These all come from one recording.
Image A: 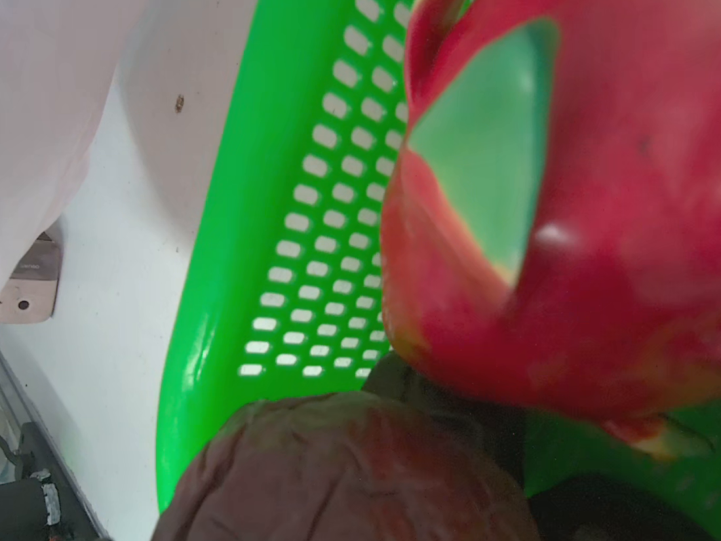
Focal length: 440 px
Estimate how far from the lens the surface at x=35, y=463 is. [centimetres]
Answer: 38.6 cm
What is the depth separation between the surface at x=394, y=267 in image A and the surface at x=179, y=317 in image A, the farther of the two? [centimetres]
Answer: 2.4 cm
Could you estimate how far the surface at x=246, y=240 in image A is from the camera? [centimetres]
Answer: 11.4 cm
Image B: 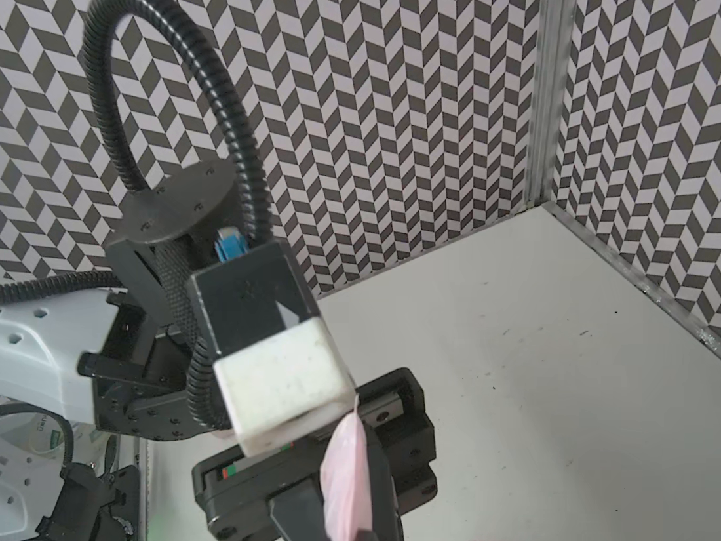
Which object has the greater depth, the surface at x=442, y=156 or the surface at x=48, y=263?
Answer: The surface at x=442, y=156
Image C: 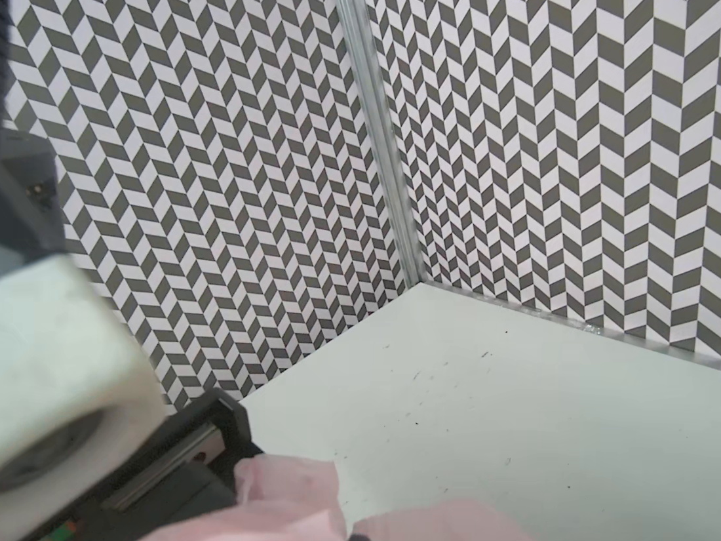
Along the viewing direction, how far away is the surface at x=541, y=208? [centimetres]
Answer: 60.0 cm
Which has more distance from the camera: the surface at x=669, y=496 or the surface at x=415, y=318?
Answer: The surface at x=415, y=318
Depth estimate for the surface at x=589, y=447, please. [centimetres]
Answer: 41.4 cm
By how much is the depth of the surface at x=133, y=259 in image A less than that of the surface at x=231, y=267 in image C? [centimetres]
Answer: 35.3 cm
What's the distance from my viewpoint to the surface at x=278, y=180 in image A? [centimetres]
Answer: 11.3 cm
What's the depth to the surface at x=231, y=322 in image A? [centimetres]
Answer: 12.0 cm
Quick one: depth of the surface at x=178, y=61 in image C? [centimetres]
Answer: 59.5 cm
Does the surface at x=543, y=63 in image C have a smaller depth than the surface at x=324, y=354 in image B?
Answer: No
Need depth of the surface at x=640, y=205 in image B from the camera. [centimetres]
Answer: 60.9 cm
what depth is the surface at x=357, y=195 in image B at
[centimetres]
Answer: 70.6 cm
